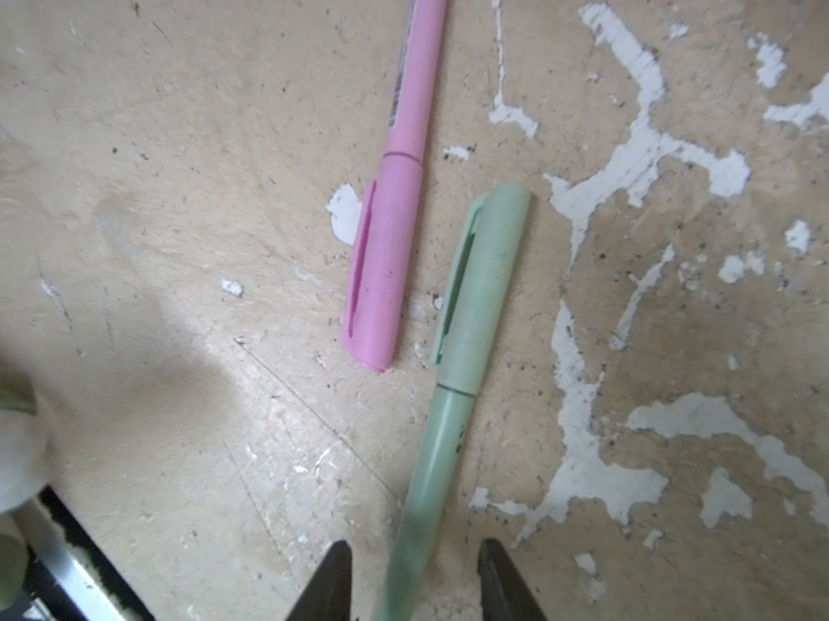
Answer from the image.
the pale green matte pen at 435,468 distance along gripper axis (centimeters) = 2.1
